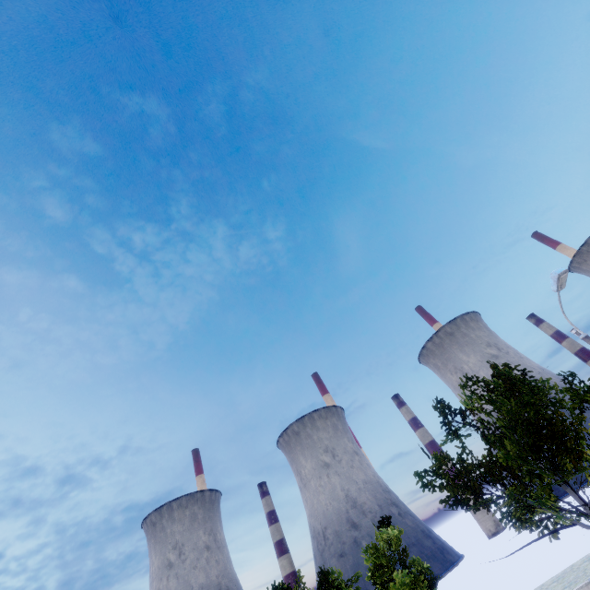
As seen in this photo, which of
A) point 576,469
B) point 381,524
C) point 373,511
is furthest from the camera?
point 373,511

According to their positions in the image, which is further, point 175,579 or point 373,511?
point 175,579

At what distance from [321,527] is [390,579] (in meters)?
74.4

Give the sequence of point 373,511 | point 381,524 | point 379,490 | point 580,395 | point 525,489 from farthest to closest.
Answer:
point 379,490, point 373,511, point 381,524, point 525,489, point 580,395

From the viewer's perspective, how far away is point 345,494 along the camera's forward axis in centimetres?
7469

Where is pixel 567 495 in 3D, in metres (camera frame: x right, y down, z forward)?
(53.62, 39.46, 58.06)

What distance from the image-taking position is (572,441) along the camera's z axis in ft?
32.4

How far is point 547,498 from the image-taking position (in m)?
12.0

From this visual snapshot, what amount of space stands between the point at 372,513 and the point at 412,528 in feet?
30.1

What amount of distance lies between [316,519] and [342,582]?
7417cm

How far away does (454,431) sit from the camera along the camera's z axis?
50.1 feet

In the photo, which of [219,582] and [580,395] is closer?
[580,395]

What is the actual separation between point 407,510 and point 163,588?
219 feet

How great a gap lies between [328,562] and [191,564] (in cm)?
3952

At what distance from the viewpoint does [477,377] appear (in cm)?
1489

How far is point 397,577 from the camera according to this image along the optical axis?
1329cm

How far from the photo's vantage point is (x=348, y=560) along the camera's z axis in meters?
64.8

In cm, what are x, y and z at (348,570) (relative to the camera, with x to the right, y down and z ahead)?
(1142, 5929, 6356)

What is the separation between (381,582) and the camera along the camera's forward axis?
13195mm

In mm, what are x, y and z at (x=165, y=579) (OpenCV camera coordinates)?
(-34247, 75197, 78000)

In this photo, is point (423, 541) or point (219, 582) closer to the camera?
point (423, 541)

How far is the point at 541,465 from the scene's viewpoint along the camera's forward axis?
13.2 meters

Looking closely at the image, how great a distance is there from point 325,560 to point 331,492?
1335 cm
